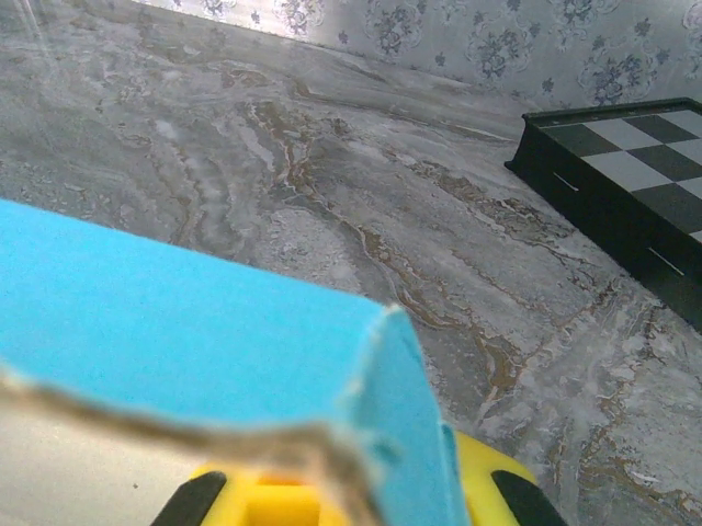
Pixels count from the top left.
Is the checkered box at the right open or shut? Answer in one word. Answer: Shut
Next, the distance between the checkerboard @ 636,153 and the spot at 391,226. Report lengths in mm. A rough figure will do. Just the number. Answer: 174
Please estimate how far the spot at 494,380 lies from the spot at 181,73. Report lengths in mm. A rough figure will do. Just the number. Answer: 394
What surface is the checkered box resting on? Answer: A grey marble-patterned surface
What is the depth value of the spot at 494,380? Report lengths in mm. A rough figure will do. Just the number. Answer: 194
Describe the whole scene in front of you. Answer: A bright blue object with a rough, torn-looking edge fills the lower left, close to you, with yellow and black parts showing at the bottom. Beyond it is a grey, brown-veined marble-patterned surface with a black box on the right that has a checkered top. Silvery floral wallpaper runs along the back.
